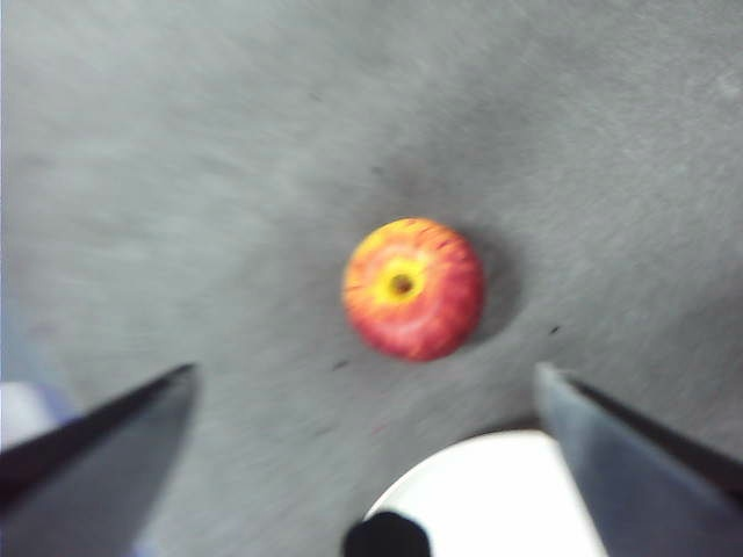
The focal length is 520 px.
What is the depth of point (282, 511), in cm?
29.1
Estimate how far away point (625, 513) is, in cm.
10.0
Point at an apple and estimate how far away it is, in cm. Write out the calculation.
Position in the image: (413, 281)
Edge pixels: (345, 271), (482, 305)
Size in pixels = sqrt((482 - 345)^2 + (305 - 271)^2) = 141 px
Physical size ≈ 6.9 cm
Depth = focal length * physical size / size in pixels = 520 * 6.9 / 141 = 25.4 cm
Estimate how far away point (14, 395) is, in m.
0.348
